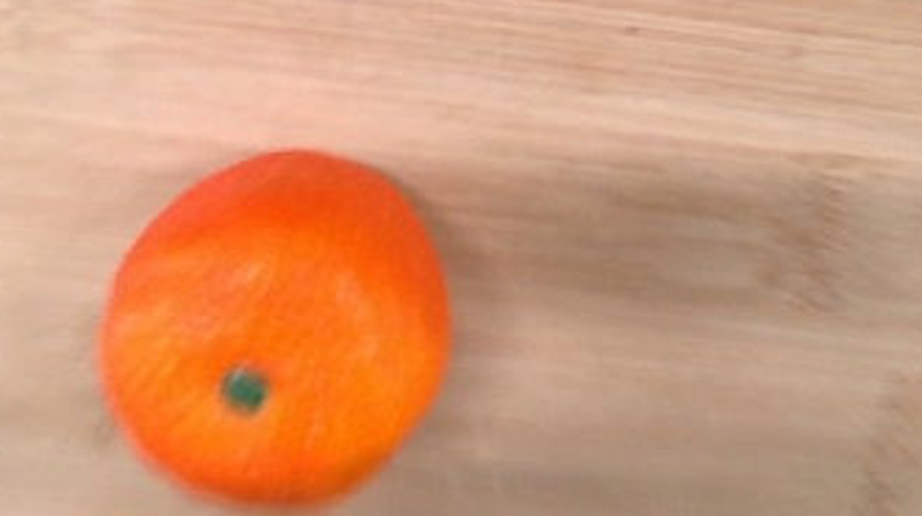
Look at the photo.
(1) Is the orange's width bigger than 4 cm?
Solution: yes
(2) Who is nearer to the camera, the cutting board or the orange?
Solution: The orange.
